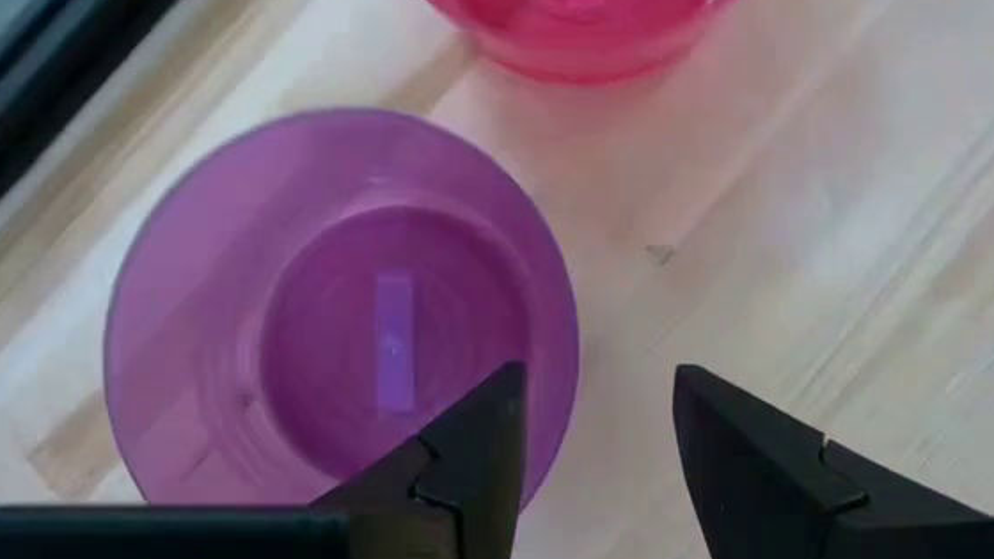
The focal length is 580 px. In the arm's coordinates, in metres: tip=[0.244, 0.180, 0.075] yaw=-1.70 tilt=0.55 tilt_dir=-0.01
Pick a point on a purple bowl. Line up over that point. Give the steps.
Purple bowl: pixel (338, 322)
Spot straight below the gripper: (604, 407)
Offset right in the image ≈ -0.083 m
Offset up in the image ≈ 0.027 m
Image right, in the arm's axes = (cos(yaw), sin(yaw)) = (cos(-1.70), sin(-1.70)) = (-0.129, -0.992)
Image up, in the arm's axes = (-sin(yaw), cos(yaw)) = (0.992, -0.129)
Move = offset right × image right + offset up × image up = -0.083 × (-0.129, -0.992) + 0.027 × (0.992, -0.129) = (0.037, 0.079) m
Goal = tip + move = (0.244, 0.180) + (0.037, 0.079) = (0.281, 0.259) m
Distance to move = √(0.037² + 0.079²) = 0.087 m
Already lined up (within 0.02 m)? 0.087 ≥ 0.02, so no
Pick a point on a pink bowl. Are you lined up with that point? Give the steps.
Pink bowl: pixel (567, 13)
Spot straight below the gripper: (604, 407)
Offset right in the image ≈ -0.010 m
Offset up in the image ≈ 0.128 m
Image right, in the arm's axes = (cos(yaw), sin(yaw)) = (cos(-1.70), sin(-1.70)) = (-0.129, -0.992)
Image up, in the arm's axes = (-sin(yaw), cos(yaw)) = (0.992, -0.129)
Move = offset right × image right + offset up × image up = -0.010 × (-0.129, -0.992) + 0.128 × (0.992, -0.129) = (0.128, -0.007) m
Goal = tip + move = (0.244, 0.180) + (0.128, -0.007) = (0.372, 0.173) m
Distance to move = √(0.128² + (-0.007)²) = 0.128 m
Lined up (within 0.02 m)? 0.128 ≥ 0.02, so no
